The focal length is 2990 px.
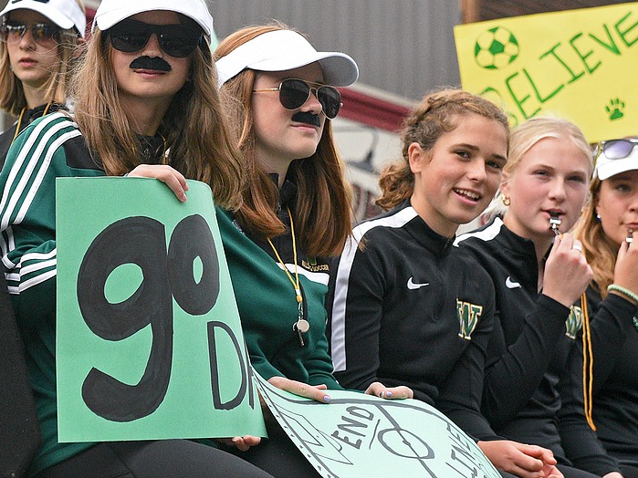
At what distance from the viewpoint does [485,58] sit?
15611mm

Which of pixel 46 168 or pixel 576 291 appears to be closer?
pixel 46 168

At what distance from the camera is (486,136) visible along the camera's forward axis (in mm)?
9416

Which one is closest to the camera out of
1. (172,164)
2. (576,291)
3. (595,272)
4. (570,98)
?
(172,164)

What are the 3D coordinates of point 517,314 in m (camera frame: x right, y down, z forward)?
(0.65, 0.25, 9.80)

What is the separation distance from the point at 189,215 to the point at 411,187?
3217 mm

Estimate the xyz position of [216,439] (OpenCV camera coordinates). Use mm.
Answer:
(-235, 460, 6885)

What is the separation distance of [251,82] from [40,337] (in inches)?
74.2

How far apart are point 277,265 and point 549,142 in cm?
257

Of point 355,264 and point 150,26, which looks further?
point 355,264

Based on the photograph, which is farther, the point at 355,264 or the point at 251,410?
the point at 355,264

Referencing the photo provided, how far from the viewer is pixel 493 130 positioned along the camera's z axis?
945 centimetres

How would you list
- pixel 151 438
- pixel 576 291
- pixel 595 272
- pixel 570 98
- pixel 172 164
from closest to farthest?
pixel 151 438, pixel 172 164, pixel 576 291, pixel 595 272, pixel 570 98

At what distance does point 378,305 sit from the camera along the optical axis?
8673mm

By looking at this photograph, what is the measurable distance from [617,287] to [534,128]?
659 mm

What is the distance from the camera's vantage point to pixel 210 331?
21.5 ft

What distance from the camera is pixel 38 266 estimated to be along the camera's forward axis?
21.2 feet

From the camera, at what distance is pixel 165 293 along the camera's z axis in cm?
646

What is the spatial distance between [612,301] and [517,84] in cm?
519

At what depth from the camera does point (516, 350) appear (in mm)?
9313

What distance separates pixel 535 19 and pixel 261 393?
8.98m

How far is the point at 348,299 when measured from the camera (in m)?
8.66

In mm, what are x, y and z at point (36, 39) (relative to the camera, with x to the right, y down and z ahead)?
(-973, -688, 10335)
